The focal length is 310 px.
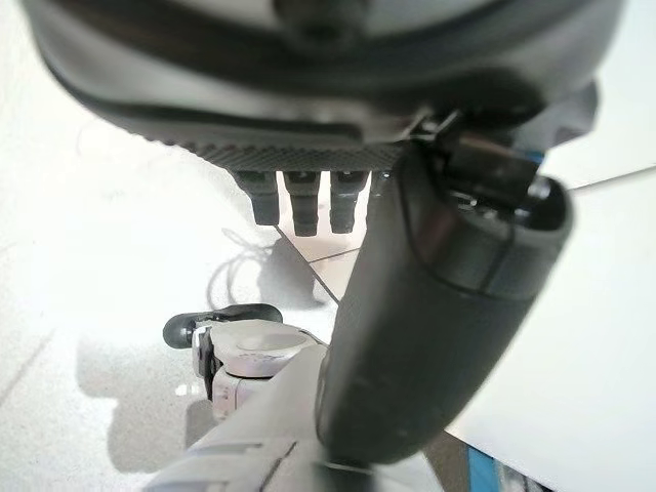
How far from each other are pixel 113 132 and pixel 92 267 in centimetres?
24.0

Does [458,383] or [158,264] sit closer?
[458,383]

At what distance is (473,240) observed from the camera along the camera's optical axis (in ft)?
0.152

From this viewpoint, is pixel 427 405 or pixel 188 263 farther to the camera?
pixel 188 263

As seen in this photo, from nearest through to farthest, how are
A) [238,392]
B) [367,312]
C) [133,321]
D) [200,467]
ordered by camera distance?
[367,312]
[200,467]
[238,392]
[133,321]

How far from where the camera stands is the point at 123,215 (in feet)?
1.774

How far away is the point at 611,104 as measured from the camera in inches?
4.49

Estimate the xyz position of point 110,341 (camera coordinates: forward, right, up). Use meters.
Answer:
(0.522, -0.390, -0.137)

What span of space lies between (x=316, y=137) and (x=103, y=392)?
0.642 metres

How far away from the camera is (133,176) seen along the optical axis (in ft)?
1.818

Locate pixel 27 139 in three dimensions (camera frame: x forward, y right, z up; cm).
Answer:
(50.3, -52.0, 19.8)

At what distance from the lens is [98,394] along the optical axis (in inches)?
20.01

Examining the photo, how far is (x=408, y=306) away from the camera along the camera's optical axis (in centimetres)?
5.5

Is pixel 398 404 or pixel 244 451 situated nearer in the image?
pixel 398 404

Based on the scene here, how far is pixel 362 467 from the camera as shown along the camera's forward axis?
80 millimetres

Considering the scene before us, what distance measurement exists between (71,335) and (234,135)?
622mm

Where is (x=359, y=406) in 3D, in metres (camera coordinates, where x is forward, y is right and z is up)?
(0.068, 0.004, -0.032)

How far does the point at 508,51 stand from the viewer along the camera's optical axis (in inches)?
1.87

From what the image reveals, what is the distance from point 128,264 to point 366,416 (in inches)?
23.62

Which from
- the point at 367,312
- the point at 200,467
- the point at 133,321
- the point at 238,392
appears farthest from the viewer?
the point at 133,321

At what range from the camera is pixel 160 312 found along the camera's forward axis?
0.552 m

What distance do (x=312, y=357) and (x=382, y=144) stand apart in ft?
0.398

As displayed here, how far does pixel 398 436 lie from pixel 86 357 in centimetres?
62.4
